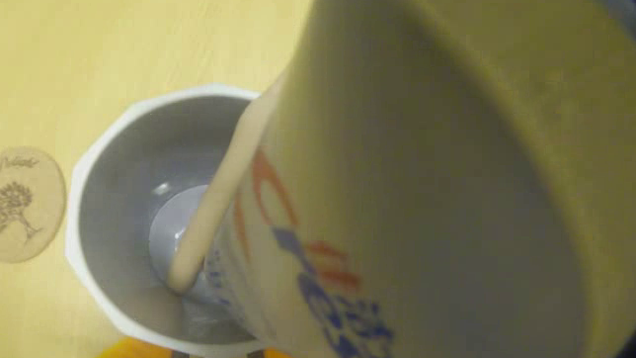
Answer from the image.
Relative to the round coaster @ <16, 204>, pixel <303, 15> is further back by 128 millimetres.
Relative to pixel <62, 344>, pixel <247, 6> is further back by 132 millimetres.
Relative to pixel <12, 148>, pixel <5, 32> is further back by 28 millimetres.
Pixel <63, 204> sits 153 millimetres from the camera.
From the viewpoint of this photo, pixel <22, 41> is 180 millimetres away.
